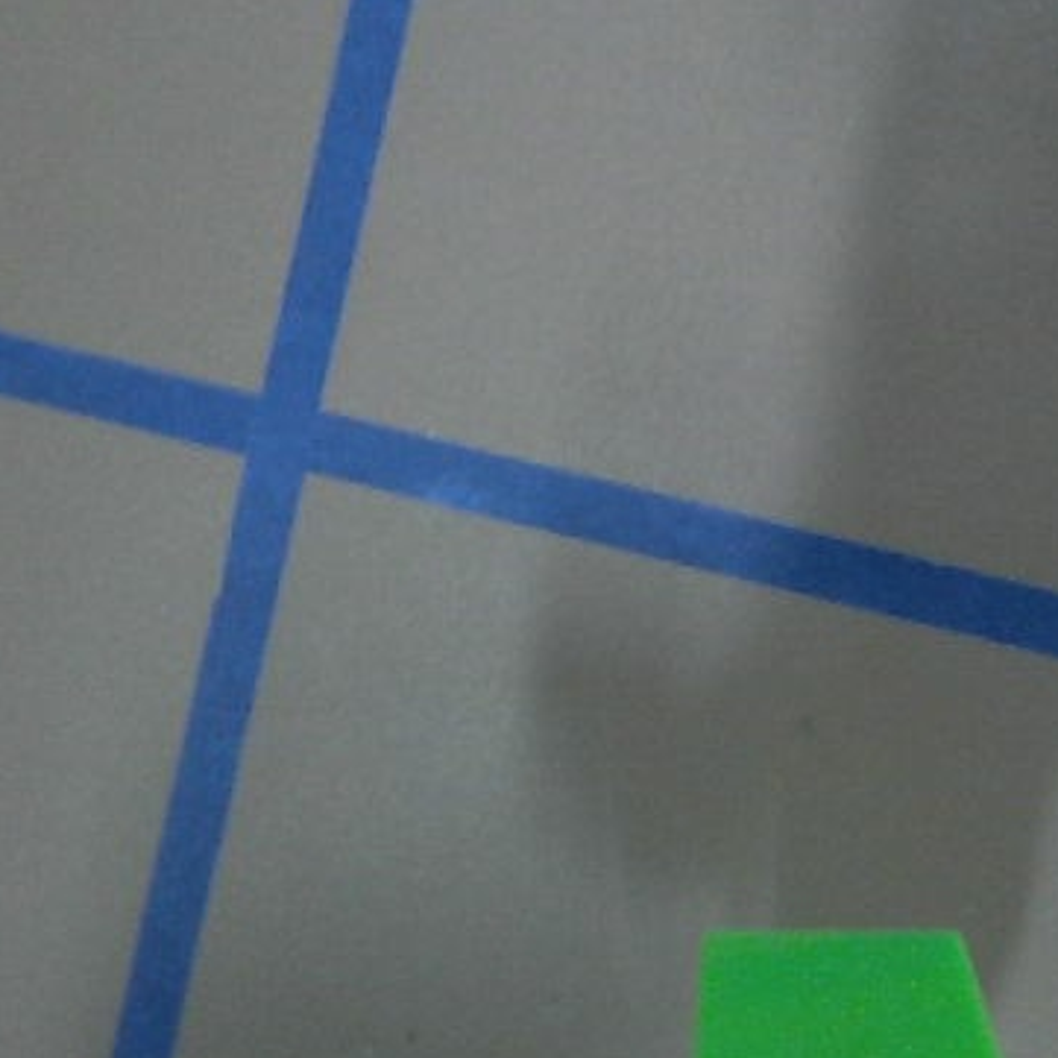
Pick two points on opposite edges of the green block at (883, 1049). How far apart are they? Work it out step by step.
True span: about 3.0 cm
Edges: (696, 1049), (997, 1049)
Span in pixels = 997 - 696 = 301 px
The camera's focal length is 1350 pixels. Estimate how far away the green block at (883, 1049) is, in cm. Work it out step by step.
Distance = focal length * true span / span in pixels = 1350 * 3.0 / 301 = 13.5 cm
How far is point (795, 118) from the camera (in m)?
0.210
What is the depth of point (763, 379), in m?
0.212
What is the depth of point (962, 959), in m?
0.150
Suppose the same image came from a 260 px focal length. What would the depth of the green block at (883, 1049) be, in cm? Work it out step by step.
Distance = focal length * true span / span in pixels = 260 * 3.0 / 301 = 2.6 cm
